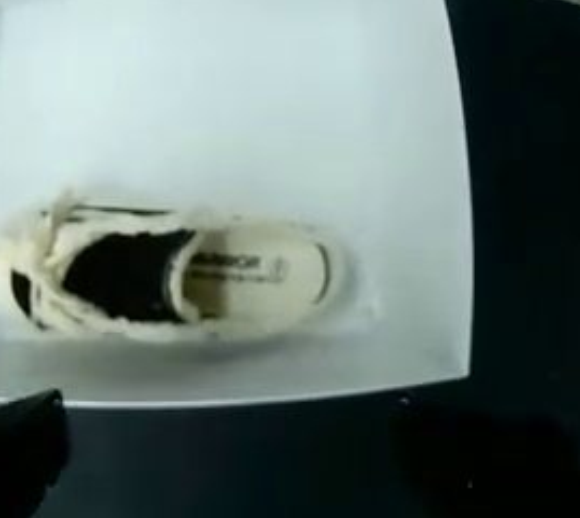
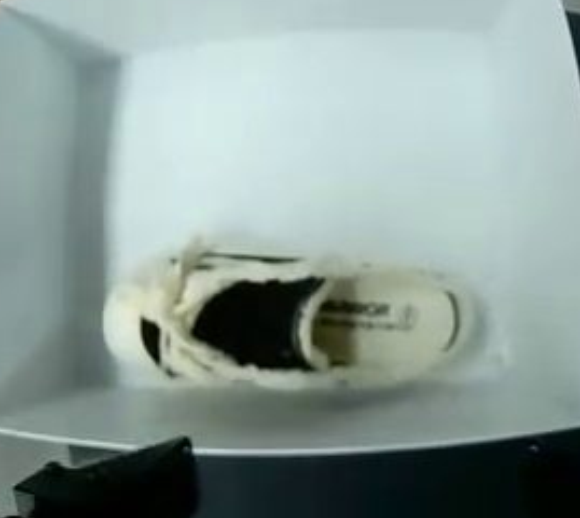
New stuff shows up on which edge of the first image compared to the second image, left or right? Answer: Right.
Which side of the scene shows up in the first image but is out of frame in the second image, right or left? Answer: Right.
